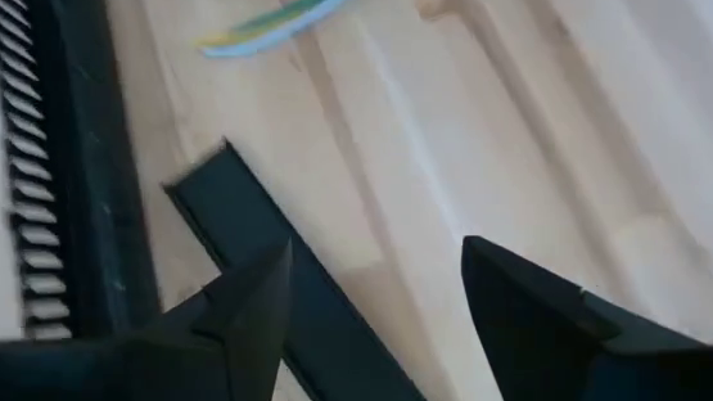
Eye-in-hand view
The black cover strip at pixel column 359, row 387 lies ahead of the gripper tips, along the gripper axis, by 4 in.
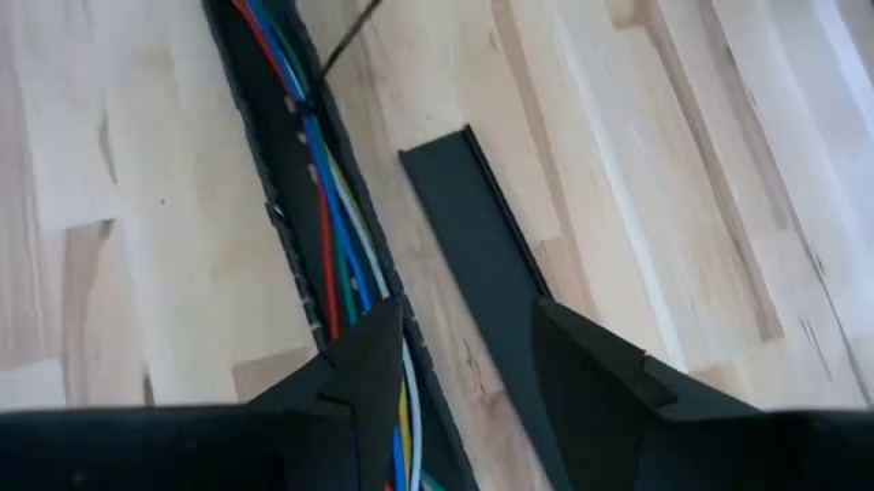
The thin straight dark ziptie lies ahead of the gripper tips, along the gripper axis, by 10 in.
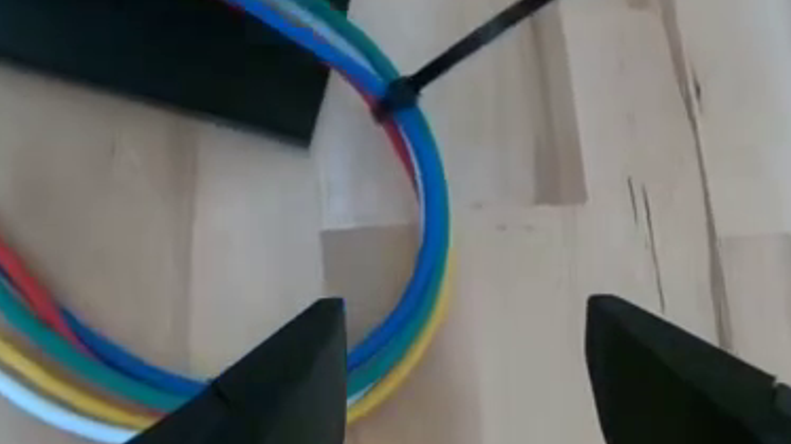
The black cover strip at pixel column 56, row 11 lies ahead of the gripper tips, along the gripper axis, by 5 in.
